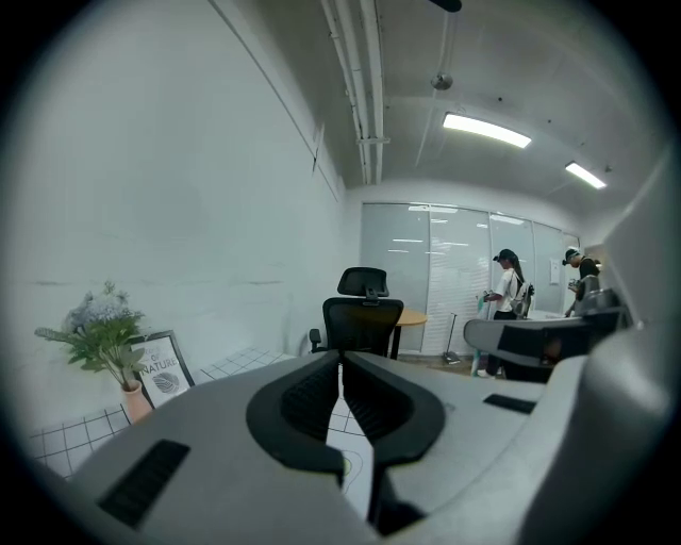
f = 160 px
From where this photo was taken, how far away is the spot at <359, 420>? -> 3.3 in.
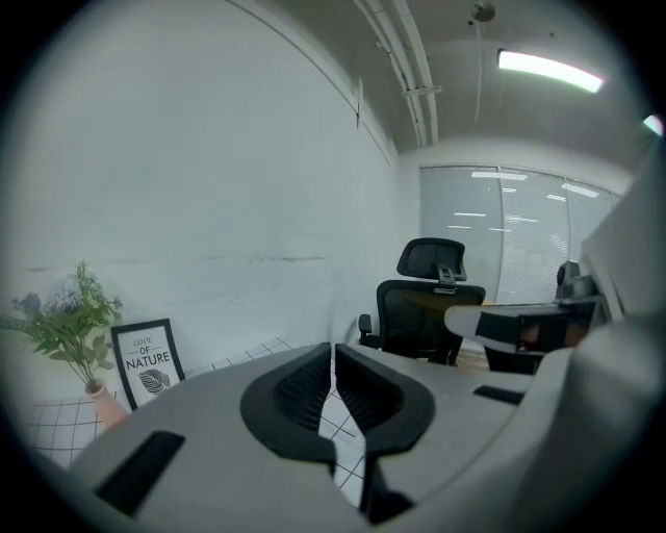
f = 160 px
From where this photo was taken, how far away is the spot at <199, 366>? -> 13.3 in.
